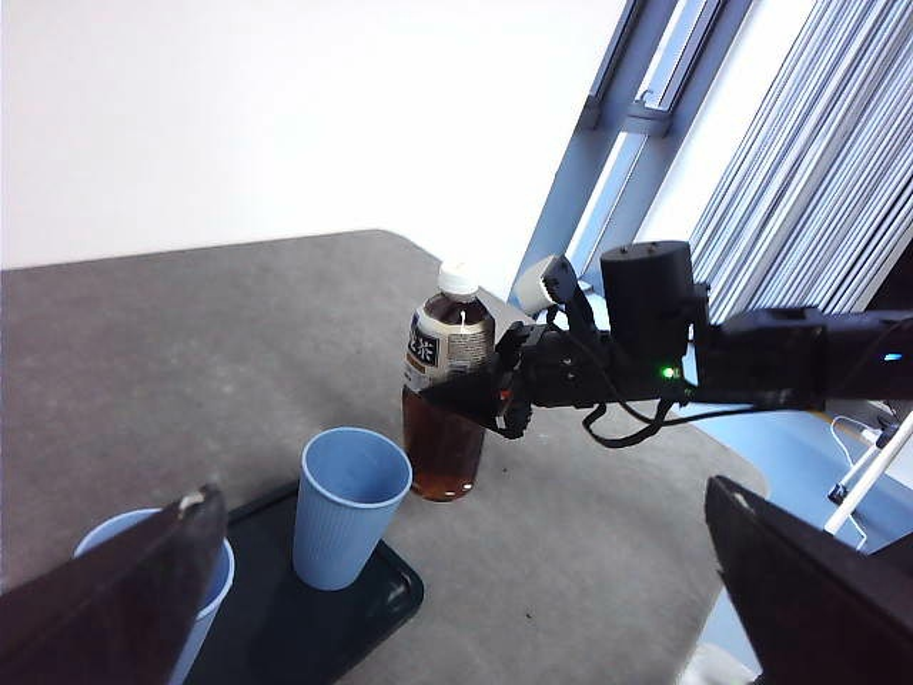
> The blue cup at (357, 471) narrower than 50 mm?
Nope.
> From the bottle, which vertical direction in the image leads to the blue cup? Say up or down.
Down.
